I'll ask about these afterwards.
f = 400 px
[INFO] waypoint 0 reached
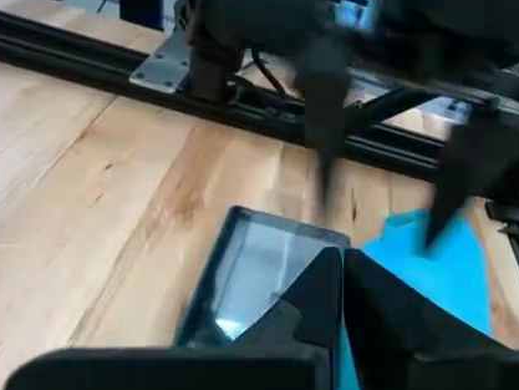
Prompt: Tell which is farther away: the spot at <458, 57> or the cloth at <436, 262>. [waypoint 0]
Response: cloth at <436, 262>

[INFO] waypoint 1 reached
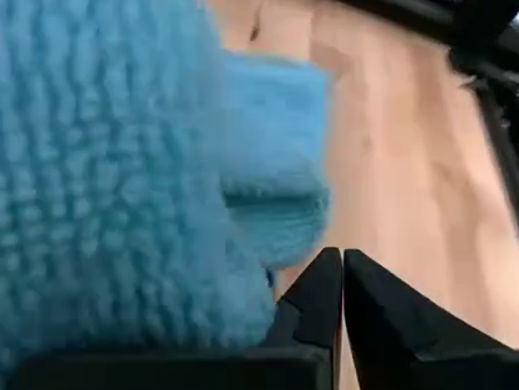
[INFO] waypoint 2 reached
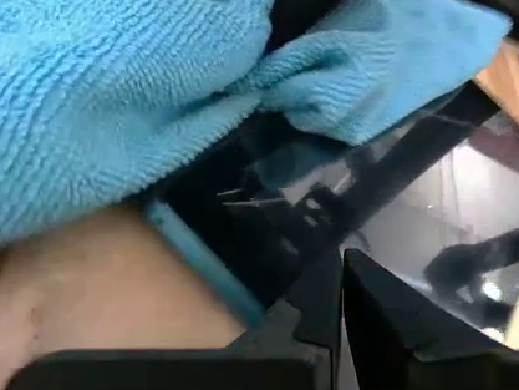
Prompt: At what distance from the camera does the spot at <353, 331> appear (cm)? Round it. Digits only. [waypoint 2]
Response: 9

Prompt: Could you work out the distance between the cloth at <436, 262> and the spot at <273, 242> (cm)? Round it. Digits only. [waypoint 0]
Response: 14

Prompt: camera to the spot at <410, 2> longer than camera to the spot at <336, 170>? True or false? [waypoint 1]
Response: true

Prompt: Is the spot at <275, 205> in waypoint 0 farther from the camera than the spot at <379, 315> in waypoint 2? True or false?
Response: true

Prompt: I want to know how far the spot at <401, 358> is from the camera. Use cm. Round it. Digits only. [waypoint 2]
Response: 6

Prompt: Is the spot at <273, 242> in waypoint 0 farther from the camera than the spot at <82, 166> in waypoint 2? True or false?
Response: true

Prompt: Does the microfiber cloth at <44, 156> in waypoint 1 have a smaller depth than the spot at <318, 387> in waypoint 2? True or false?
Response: false

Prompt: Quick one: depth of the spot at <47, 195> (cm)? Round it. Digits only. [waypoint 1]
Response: 6

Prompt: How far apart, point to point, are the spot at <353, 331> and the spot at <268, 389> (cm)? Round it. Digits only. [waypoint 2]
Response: 6

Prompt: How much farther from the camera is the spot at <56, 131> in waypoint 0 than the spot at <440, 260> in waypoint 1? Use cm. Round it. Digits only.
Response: 21

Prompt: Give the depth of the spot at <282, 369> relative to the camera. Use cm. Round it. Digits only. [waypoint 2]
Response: 3

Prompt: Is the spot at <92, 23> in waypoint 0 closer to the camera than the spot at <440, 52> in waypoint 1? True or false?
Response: false

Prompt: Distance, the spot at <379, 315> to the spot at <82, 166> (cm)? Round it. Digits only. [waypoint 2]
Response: 7

